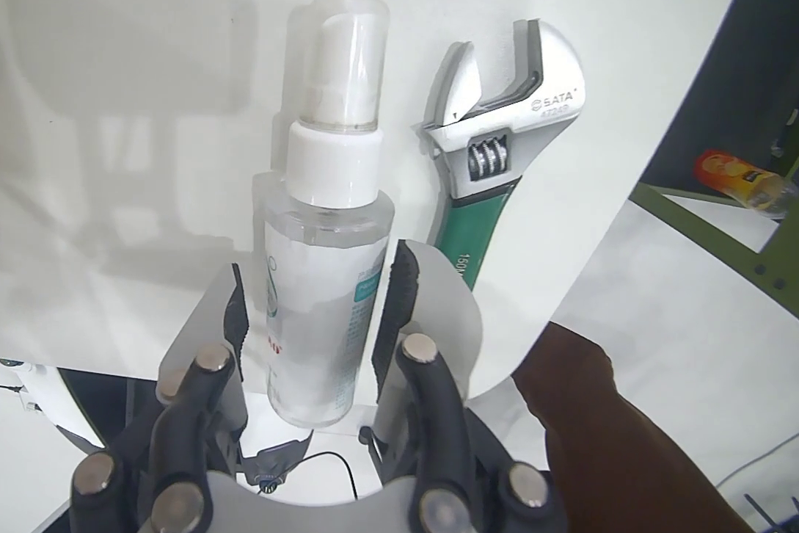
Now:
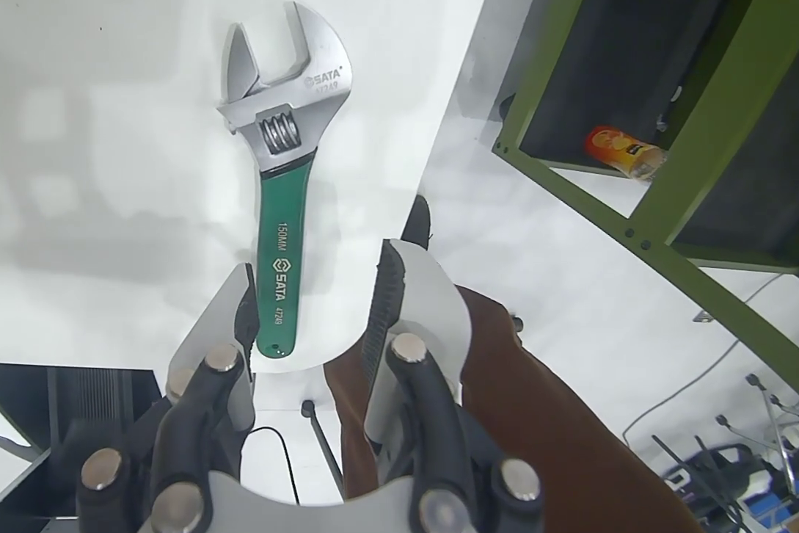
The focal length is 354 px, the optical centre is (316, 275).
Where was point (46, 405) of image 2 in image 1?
[124, 412]
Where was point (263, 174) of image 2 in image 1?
[456, 201]
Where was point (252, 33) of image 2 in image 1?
[480, 53]
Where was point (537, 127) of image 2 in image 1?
hidden
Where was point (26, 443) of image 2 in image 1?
[100, 444]
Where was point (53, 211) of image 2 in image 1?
[224, 233]
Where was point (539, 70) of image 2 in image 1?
hidden
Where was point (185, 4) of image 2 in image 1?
[411, 22]
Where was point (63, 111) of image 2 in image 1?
[258, 133]
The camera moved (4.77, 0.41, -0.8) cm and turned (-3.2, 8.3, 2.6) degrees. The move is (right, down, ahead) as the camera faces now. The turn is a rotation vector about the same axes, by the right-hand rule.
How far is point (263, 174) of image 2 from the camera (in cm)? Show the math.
Same point in image 1: (456, 201)
Lens distortion: small
With the camera's turn undone = (456, 201) rotated by (3.2, -8.3, -2.6) degrees = (397, 179)
Shift in x = 397 − 263 = 134 px
Pixels from centre = 397 − 316 = 81 px
Depth = (focal length × move right − pixels from centre × move ahead) / shift = (354 × 4.77 − 81 × (-0.8)) / 134 = (1688.58 − (-64.8)) / 134 = 1753.38 / 134 = 13.1 cm
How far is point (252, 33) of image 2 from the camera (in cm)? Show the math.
Same point in image 1: (480, 53)
Lens distortion: too large to triangulate
Depth by eye ≈ 10.6 cm
